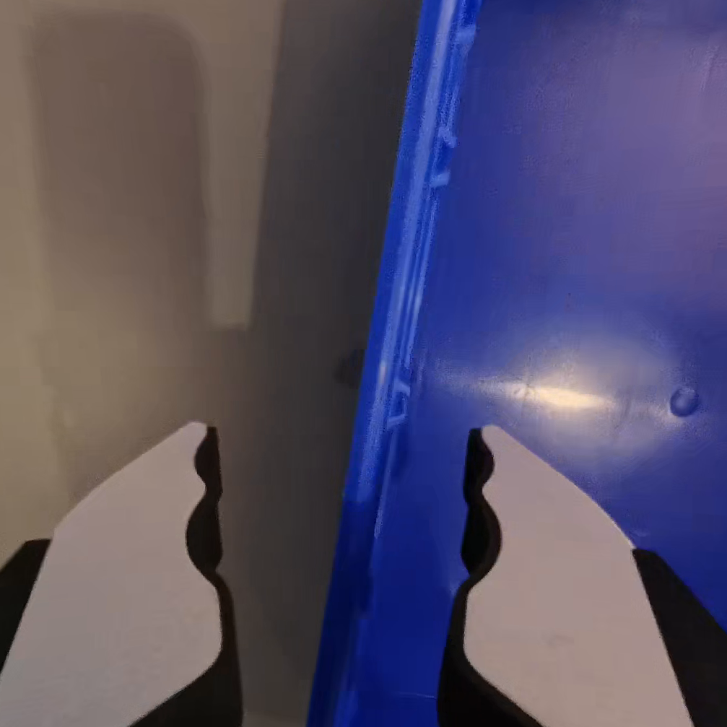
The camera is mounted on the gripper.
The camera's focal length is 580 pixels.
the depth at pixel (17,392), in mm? 200 mm.
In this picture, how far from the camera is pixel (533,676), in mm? 66 mm.
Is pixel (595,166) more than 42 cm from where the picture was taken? Nope.
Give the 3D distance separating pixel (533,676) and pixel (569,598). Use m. 0.016 m.
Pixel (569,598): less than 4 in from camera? Yep.
